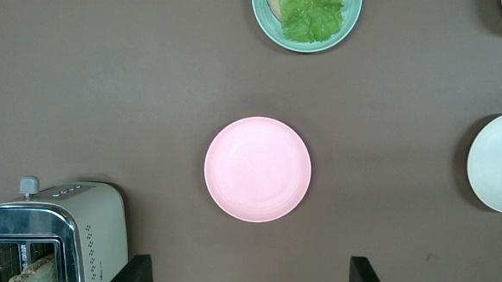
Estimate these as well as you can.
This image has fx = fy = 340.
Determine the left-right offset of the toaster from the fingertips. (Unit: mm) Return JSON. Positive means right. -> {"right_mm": -282}
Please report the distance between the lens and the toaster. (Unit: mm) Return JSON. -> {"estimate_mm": 487}
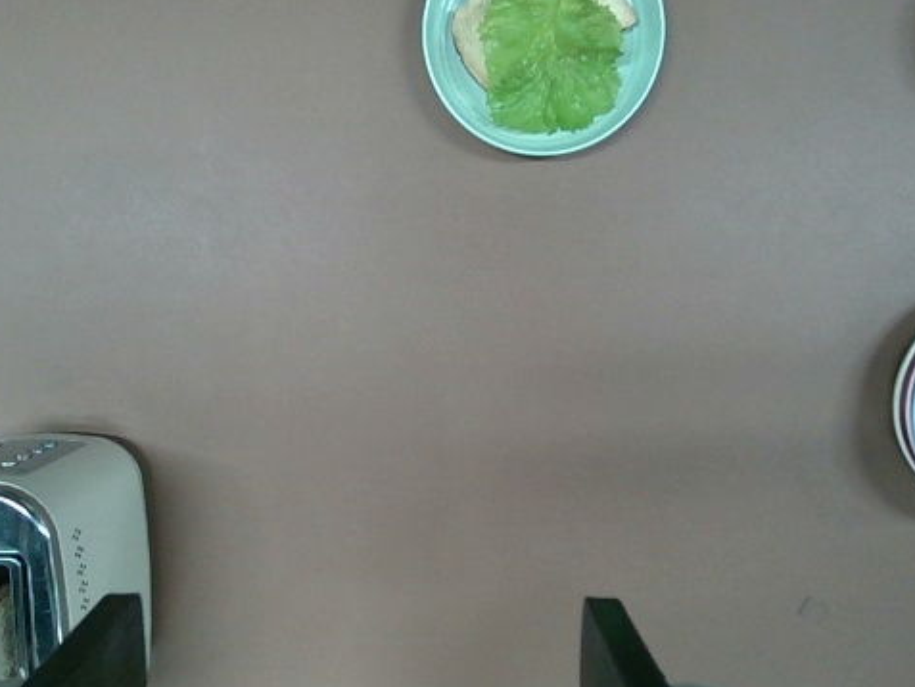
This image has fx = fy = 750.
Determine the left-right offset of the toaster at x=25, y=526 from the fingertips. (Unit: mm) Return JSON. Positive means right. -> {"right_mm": -251}
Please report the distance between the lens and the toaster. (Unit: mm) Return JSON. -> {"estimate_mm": 503}
